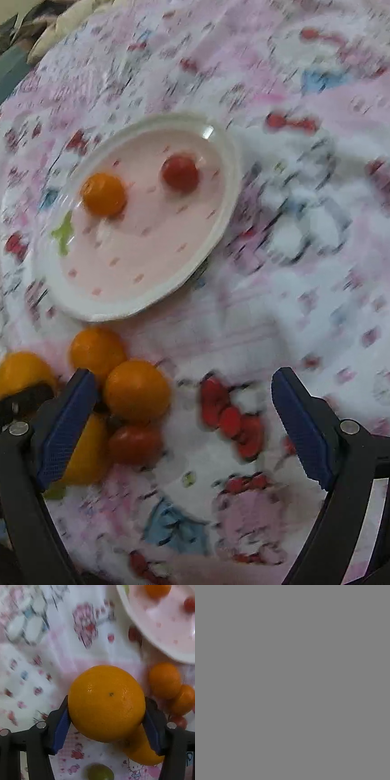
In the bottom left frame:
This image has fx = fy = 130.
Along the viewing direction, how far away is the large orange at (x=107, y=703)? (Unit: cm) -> About 8.7 cm from the camera.
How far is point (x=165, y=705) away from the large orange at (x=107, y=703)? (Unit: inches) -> approx 4.5 in
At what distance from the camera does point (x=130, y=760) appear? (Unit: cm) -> Close to 15.4 cm.
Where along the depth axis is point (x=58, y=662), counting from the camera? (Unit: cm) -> Close to 13.5 cm.
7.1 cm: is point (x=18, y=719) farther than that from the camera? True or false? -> true
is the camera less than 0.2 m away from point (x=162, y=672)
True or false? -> true
